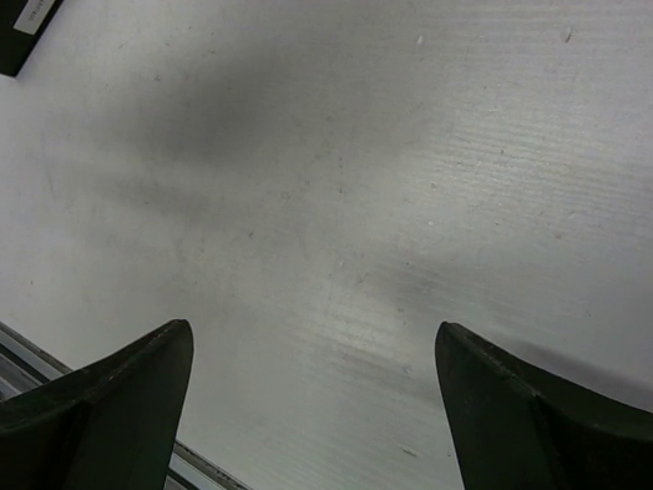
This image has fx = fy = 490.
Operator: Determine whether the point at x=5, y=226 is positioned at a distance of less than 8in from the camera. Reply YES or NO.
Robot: NO.
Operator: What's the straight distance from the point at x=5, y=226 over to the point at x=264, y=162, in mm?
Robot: Just about 242mm.
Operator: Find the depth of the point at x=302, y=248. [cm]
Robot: 22.2cm, roughly.
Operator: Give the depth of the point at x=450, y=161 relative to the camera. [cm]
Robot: The point at x=450, y=161 sits about 18.8cm away.
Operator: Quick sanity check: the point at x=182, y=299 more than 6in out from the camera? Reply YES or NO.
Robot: YES.
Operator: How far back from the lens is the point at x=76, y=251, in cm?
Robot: Approximately 30.9cm.
